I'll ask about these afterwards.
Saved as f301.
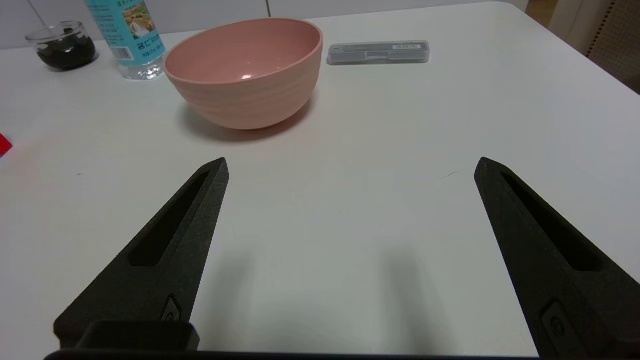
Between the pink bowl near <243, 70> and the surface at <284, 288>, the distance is 0.27 m.
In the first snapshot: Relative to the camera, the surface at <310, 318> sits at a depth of 0.19 m.
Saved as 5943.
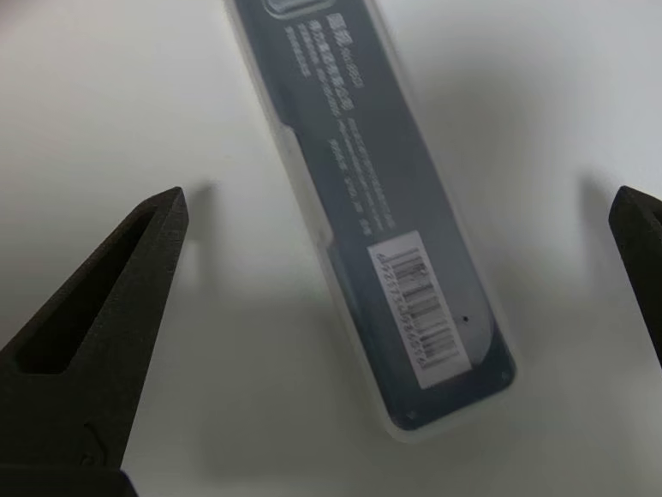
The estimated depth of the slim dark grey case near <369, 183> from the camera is 0.14 m.
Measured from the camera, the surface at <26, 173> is 0.15 m away.
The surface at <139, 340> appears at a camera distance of 0.10 m.
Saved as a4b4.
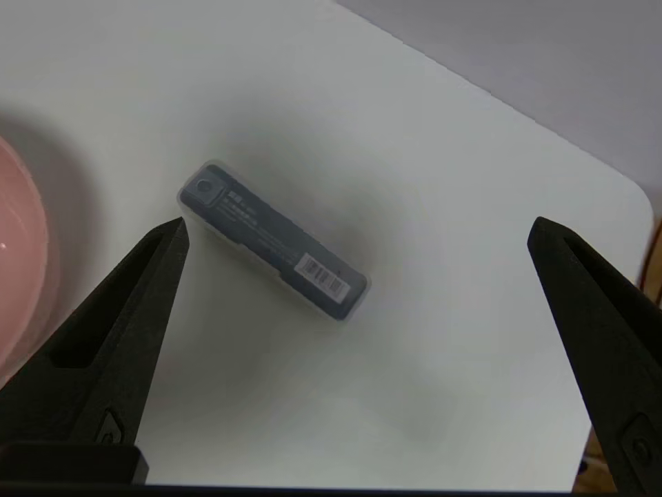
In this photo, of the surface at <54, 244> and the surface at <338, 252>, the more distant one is the surface at <338, 252>.
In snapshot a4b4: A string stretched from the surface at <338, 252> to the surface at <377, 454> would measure 0.13 m.
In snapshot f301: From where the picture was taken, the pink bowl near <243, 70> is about 0.37 m away.
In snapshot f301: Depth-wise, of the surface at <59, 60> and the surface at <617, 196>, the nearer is the surface at <617, 196>.
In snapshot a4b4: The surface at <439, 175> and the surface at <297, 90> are 0.12 m apart.
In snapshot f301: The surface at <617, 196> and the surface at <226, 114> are 0.31 m apart.
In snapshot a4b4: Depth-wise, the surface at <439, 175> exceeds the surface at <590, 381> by 0.24 m.
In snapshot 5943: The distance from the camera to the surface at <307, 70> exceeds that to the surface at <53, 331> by 0.06 m.
